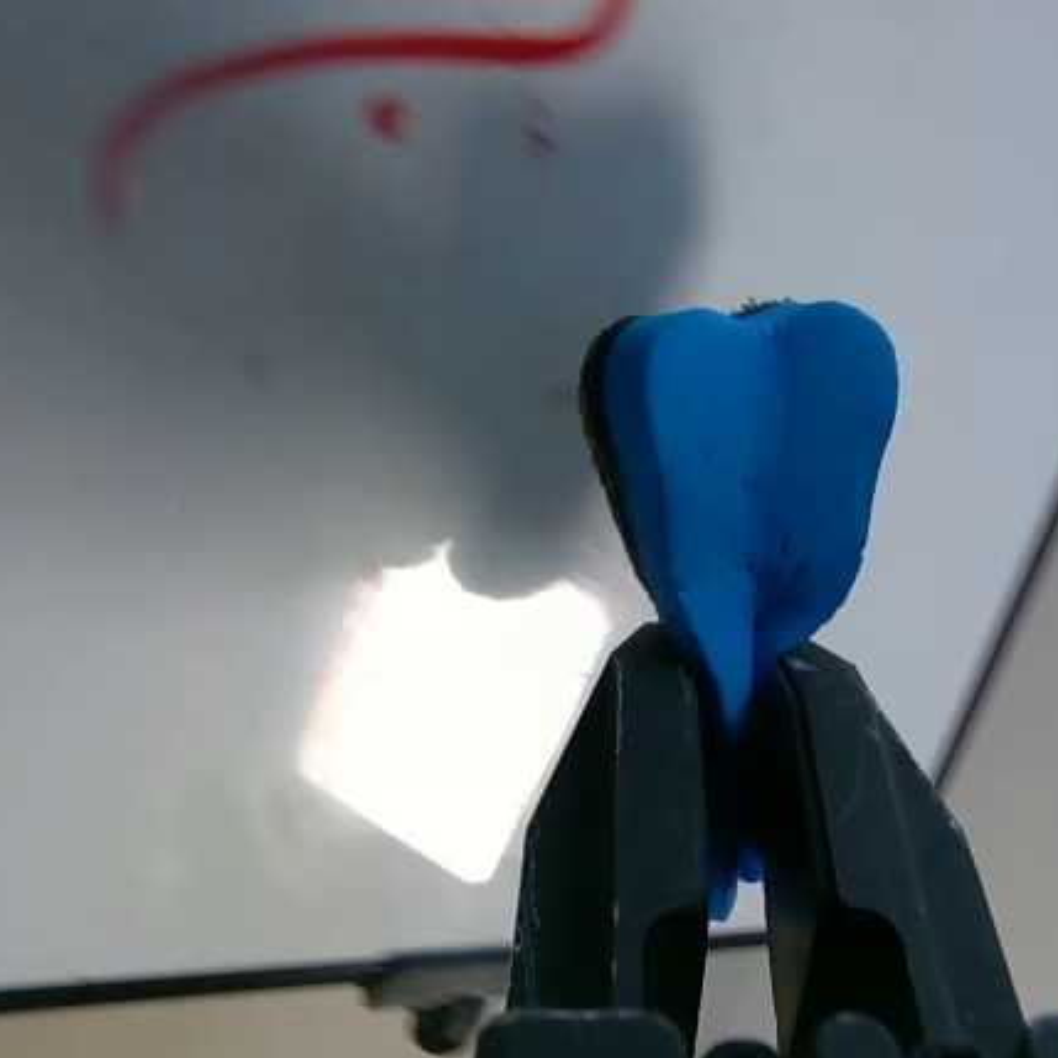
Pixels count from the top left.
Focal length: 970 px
Query: check: width of the bright blue eraser block at (x=753, y=482) < 10 mm? (yes/no)
Result: No
Query: How far from the camera would you say the bright blue eraser block at (x=753, y=482) is? Reply in plain English.
Result: The estimated depth of the bright blue eraser block at (x=753, y=482) from the camera is 110 mm.
